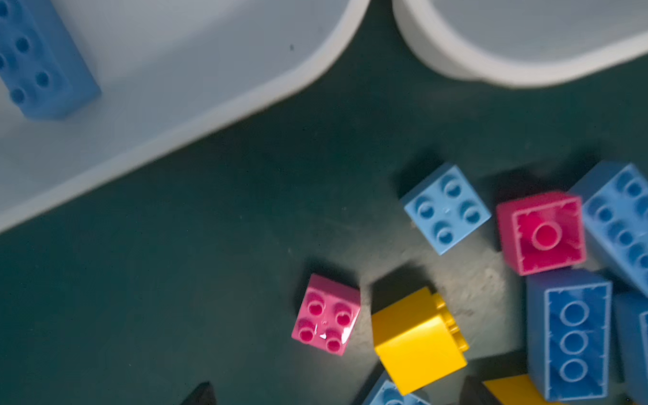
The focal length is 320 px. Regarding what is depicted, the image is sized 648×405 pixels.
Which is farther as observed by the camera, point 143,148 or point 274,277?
point 274,277

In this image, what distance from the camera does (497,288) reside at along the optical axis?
18.5cm

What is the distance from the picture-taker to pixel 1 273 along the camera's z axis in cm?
21.6

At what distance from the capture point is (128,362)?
0.723 ft

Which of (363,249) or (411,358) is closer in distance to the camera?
(411,358)

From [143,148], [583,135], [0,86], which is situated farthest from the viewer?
[0,86]

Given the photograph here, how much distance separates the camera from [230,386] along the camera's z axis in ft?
0.71

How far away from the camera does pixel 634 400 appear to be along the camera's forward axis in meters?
0.18

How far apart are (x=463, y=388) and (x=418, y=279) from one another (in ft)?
0.32

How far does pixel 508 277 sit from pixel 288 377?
0.15 m

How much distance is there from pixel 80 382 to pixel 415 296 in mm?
236

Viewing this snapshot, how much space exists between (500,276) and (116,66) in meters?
0.24

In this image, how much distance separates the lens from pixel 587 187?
15.9 cm

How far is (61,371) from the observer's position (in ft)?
0.75

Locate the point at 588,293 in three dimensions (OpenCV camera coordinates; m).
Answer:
(0.138, 0.044, 0.162)

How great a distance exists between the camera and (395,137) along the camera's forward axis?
173mm

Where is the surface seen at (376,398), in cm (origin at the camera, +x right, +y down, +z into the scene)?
(3.2, 11.2, 19.4)

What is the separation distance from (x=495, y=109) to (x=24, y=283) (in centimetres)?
30.4

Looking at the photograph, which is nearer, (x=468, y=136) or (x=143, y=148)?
(x=143, y=148)

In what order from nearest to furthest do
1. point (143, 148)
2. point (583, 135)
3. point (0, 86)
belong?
point (143, 148)
point (583, 135)
point (0, 86)

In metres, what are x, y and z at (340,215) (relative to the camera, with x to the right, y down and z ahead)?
(0.010, 0.008, 0.185)

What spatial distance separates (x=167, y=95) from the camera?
17.8 cm
